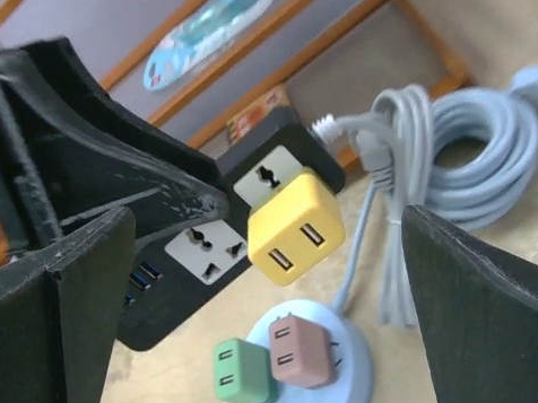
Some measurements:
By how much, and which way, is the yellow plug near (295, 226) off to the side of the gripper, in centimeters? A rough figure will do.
I'd say 1 cm to the right.

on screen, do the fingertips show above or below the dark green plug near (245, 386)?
The fingertips appear above the dark green plug near (245, 386) in the camera image.

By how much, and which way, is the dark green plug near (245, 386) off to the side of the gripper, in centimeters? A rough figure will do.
I'd say 2 cm to the left.

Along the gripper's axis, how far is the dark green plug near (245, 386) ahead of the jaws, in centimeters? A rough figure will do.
Close to 1 cm.

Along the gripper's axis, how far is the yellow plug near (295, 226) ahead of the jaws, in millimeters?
It's 26 mm.

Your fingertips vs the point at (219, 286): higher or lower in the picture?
In the picture, the fingertips appear higher than the point at (219, 286).

